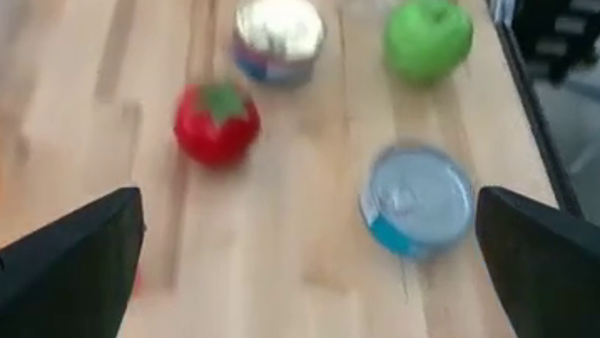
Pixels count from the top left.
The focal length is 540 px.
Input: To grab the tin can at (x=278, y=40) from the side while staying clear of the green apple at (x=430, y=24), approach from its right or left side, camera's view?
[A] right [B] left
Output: B
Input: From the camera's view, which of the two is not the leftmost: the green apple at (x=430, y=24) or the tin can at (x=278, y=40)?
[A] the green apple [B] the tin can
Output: A
